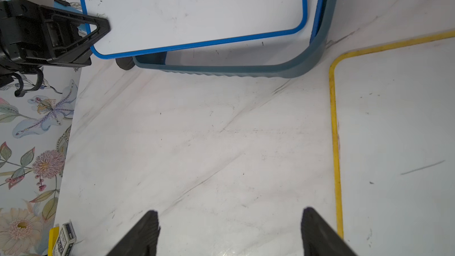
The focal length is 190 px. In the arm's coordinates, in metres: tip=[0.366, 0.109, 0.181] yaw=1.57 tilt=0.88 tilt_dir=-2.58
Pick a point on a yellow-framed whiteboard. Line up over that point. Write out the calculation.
Yellow-framed whiteboard: at (417, 130)
Where the gripper would land: (302, 193)
Gap right in the picture ≈ 0.114 m
Gap up in the picture ≈ 0.063 m
Picture right, in the arm's axes = (cos(yaw), sin(yaw)) = (cos(1.57), sin(1.57)) = (0.001, 1.000)
Picture up, in the arm's axes = (-sin(yaw), cos(yaw)) = (-1.000, 0.001)
Move = gap right × picture right + gap up × picture up = 0.114 × (0.001, 1.000) + 0.063 × (-1.000, 0.001) = (-0.063, 0.114) m
Target = tip + move = (0.366, 0.109) + (-0.063, 0.114) = (0.303, 0.223) m
Length of the move = √((-0.063)² + 0.114²) = 0.130 m
Lined up before the move (within 0.02 m)? 0.130 ≥ 0.02, so no
